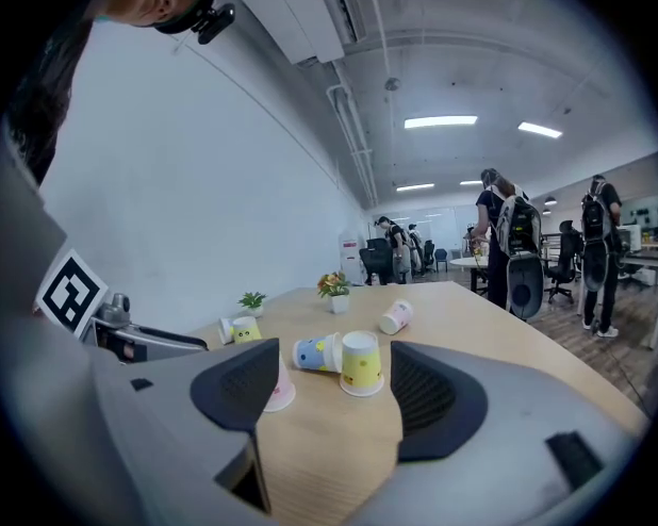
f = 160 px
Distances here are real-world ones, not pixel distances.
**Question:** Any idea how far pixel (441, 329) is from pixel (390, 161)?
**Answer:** 5016 mm

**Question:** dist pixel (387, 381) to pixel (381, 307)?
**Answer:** 376 mm

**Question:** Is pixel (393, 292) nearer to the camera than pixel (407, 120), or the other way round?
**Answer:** pixel (393, 292)

